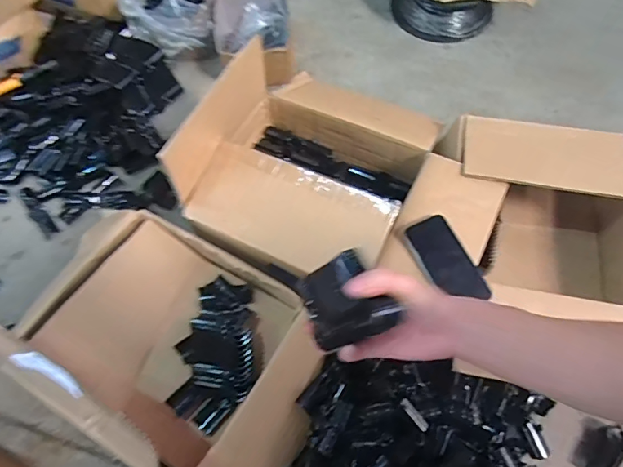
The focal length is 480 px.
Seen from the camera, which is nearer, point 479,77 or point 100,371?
point 100,371

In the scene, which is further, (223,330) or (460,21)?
(460,21)

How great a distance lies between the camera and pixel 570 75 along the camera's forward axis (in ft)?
3.314

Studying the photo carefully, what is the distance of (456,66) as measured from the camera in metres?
1.018

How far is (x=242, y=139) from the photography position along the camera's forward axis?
2.902 feet

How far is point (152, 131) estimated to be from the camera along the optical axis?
3.118 feet

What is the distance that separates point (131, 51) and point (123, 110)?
0.485 ft

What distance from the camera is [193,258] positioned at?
29.98 inches

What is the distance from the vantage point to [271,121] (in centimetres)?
89.4

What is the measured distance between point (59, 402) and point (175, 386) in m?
0.139

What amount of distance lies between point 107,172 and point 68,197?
83mm

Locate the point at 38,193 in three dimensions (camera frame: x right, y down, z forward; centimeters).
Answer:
(-51.7, -7.7, 92.8)

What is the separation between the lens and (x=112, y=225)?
2.528 ft

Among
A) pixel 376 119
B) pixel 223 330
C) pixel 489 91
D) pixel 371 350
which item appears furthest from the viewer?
pixel 489 91

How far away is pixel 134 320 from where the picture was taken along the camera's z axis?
2.348 ft

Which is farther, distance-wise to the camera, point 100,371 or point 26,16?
point 26,16

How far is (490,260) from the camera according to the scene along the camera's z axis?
0.784 m

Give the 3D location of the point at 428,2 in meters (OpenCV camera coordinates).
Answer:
(0.258, -0.508, 1.037)

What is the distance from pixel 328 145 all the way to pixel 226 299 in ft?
1.139

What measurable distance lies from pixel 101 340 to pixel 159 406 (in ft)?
0.427

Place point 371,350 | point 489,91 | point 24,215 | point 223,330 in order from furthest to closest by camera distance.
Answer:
1. point 489,91
2. point 24,215
3. point 223,330
4. point 371,350

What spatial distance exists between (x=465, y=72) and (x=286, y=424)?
2.622 feet

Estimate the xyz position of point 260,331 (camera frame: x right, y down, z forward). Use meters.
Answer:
(-0.076, 0.146, 0.710)
